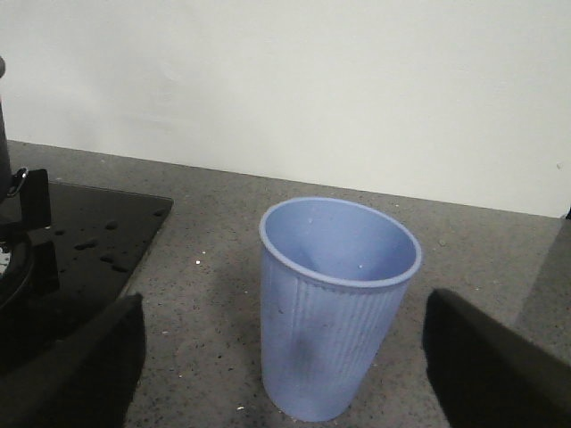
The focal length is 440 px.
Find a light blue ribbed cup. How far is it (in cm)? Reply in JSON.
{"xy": [340, 260], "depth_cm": 26.6}
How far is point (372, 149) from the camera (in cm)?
51.8
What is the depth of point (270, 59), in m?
0.47
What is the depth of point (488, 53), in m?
0.47
